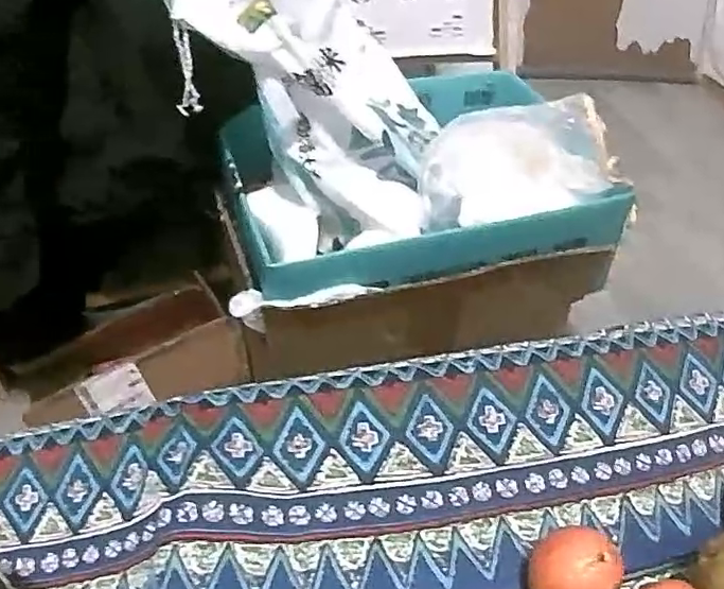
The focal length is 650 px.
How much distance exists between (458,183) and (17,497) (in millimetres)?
440

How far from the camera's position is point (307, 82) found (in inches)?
20.33

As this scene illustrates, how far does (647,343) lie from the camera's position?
389 mm

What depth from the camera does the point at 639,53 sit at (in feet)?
5.509

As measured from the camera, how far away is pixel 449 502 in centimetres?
32.9

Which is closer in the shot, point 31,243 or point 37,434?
point 37,434

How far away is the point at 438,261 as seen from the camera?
544 mm

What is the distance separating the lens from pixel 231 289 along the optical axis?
0.787 metres

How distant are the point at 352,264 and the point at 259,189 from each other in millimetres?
172

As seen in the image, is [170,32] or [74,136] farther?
[74,136]

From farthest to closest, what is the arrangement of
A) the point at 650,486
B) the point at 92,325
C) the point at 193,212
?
1. the point at 92,325
2. the point at 193,212
3. the point at 650,486

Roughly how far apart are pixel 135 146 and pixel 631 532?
1.734 ft

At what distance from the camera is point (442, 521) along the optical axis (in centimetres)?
32.1

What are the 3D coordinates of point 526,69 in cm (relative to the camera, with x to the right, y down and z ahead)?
(44.2, -62.8, 167.4)

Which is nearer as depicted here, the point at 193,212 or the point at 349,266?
the point at 349,266

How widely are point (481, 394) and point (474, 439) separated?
0.093 ft

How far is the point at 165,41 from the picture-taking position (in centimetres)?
52.3

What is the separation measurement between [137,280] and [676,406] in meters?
0.703

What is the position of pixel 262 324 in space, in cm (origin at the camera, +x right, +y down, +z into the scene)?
(-8.3, 2.4, 53.9)

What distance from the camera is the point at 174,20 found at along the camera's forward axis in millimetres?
458

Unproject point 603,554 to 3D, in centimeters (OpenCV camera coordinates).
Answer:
(11.3, 11.5, 26.7)

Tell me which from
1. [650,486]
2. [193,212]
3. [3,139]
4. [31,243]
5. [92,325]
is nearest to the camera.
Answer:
[650,486]

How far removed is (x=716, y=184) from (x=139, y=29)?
124.9cm
